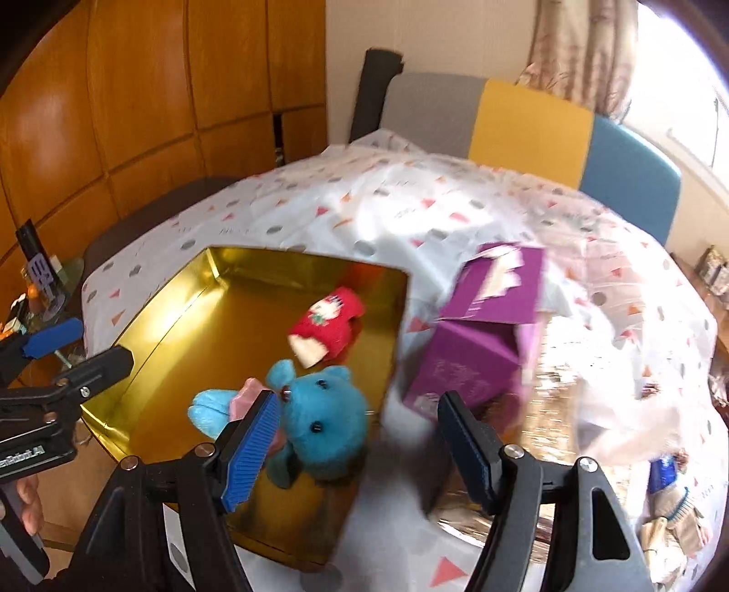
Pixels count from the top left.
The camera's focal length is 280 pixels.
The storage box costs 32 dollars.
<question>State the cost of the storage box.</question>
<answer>32 dollars</answer>
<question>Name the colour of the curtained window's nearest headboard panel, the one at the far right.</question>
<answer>Blue</answer>
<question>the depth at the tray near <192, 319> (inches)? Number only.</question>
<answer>12.3</answer>
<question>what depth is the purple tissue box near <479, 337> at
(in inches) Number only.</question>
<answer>5.7</answer>
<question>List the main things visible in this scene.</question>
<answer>A bed with a patterned cover, a gold box, soft toys, a purple carton, a multicoloured headboard, a curtain, wooden panels and black gripper parts are visible.</answer>
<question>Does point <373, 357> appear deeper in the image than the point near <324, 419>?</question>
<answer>Yes</answer>
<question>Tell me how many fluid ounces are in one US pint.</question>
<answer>One US pint contains 16 US fluid ounces.</answer>
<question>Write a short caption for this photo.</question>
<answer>A gripper reaches over a bed holding a gold box of soft toys and a purple carton.</answer>
